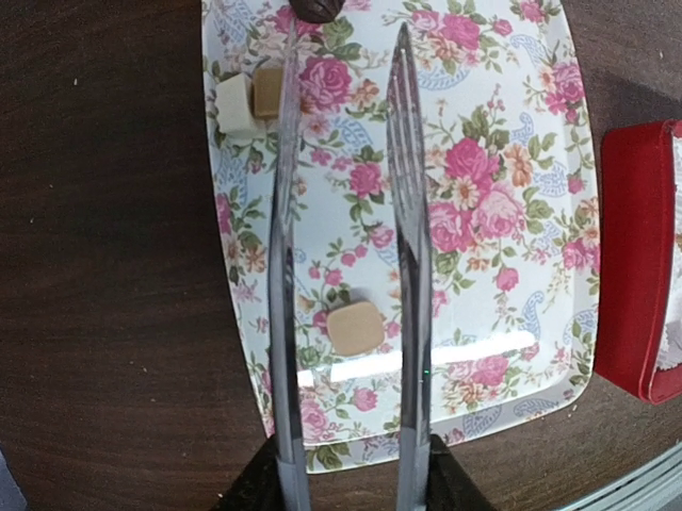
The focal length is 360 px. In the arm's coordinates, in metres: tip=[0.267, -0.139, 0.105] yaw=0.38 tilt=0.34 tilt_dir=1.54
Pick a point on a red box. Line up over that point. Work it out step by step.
Red box: pixel (637, 160)
Where the gripper would land: (330, 351)
Error right in the image ≈ 0.184 m
Error up in the image ≈ 0.111 m
Image right, in the arm's axes = (cos(yaw), sin(yaw)) = (cos(0.38), sin(0.38)) = (0.929, 0.371)
Image up, in the arm's axes = (-sin(yaw), cos(yaw)) = (-0.371, 0.929)
Move = error right × image right + error up × image up = 0.184 × (0.929, 0.371) + 0.111 × (-0.371, 0.929) = (0.130, 0.171) m
New position = tip + move = (0.267, -0.139) + (0.130, 0.171) = (0.397, 0.032) m
Length of the move = √(0.130² + 0.171²) = 0.215 m
Already lined up (within 0.02 m)? 0.215 ≥ 0.02, so no
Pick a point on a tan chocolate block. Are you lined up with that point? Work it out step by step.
Tan chocolate block: pixel (354, 325)
Where the gripper would land: (330, 351)
Error right in the image ≈ 0.012 m
Error up in the image ≈ 0.014 m
Image right, in the arm's axes = (cos(yaw), sin(yaw)) = (cos(0.38), sin(0.38)) = (0.929, 0.371)
Image up, in the arm's axes = (-sin(yaw), cos(yaw)) = (-0.371, 0.929)
Move = error right × image right + error up × image up = 0.012 × (0.929, 0.371) + 0.014 × (-0.371, 0.929) = (0.006, 0.017) m
New position = tip + move = (0.267, -0.139) + (0.006, 0.017) = (0.273, -0.122) m
Length of the move = √(0.006² + 0.017²) = 0.018 m
Lined up (within 0.02 m)? 0.018 < 0.02, so yes
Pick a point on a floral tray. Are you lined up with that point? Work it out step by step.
Floral tray: pixel (515, 208)
Where the gripper would land: (330, 351)
Error right in the image ≈ 0.105 m
Error up in the image ≈ 0.075 m
Image right, in the arm's axes = (cos(yaw), sin(yaw)) = (cos(0.38), sin(0.38)) = (0.929, 0.371)
Image up, in the arm's axes = (-sin(yaw), cos(yaw)) = (-0.371, 0.929)
Move = error right × image right + error up × image up = 0.105 × (0.929, 0.371) + 0.075 × (-0.371, 0.929) = (0.070, 0.109) m
New position = tip + move = (0.267, -0.139) + (0.070, 0.109) = (0.337, -0.030) m
Length of the move = √(0.070² + 0.109²) = 0.130 m
Lined up (within 0.02 m)? 0.130 ≥ 0.02, so no
